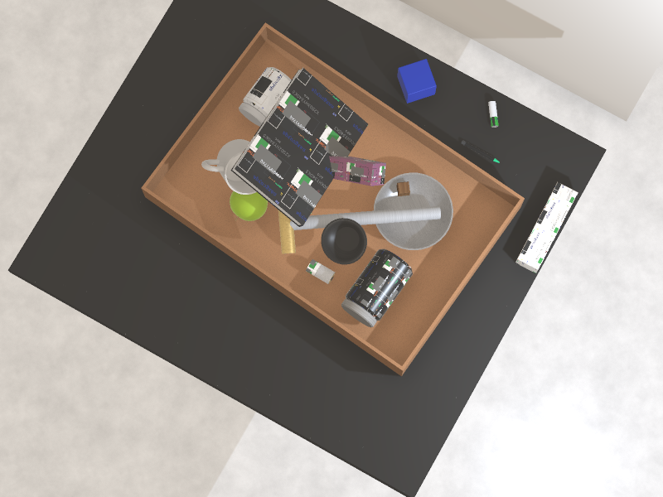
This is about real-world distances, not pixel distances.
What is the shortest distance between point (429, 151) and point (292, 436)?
2.757 ft

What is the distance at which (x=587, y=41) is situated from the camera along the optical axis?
3.816 m

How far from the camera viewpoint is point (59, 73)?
4172 mm

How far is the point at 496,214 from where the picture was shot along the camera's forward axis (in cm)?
345.9

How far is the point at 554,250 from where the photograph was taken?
4.082 m

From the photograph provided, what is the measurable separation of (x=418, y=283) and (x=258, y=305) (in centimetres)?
30.8

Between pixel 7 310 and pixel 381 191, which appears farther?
pixel 7 310

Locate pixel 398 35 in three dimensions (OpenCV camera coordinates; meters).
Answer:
(0.155, -0.495, 4.188)

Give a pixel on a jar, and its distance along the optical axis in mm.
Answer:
(377, 287), 3350 mm

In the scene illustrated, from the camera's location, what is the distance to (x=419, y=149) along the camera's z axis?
348.6 cm

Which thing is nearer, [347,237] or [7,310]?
[347,237]

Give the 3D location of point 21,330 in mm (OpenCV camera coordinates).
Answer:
(-694, 183, 4050)

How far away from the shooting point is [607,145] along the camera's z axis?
13.557ft

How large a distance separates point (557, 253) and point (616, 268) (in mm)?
136

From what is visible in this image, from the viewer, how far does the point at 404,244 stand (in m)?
3.425

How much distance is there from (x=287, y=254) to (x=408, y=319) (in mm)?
261

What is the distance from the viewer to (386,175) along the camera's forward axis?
347.6 cm

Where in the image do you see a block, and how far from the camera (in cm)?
(403,189), 342.8 cm

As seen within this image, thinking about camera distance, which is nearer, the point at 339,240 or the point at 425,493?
the point at 339,240
